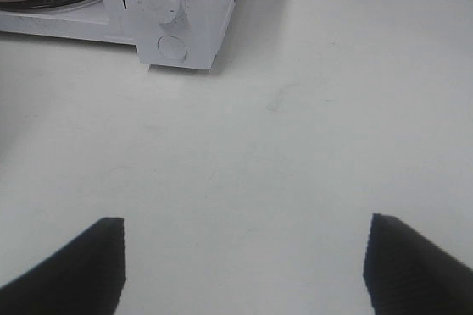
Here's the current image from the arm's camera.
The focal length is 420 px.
Sideways, where's the microwave seen at (186, 9) compared to the fingertips? Tell me briefly.
About 2.3 in left, I think.
Homework: in the wrist camera image, how far above or below the gripper axis is the microwave seen at (186, 9)? Tell me briefly.
Approximately 1.4 in up.
What is the depth gap between the gripper fingertips and the microwave seen at (186, 9), along the approach direction only? Tell me briefly.
Around 15.4 in forward.
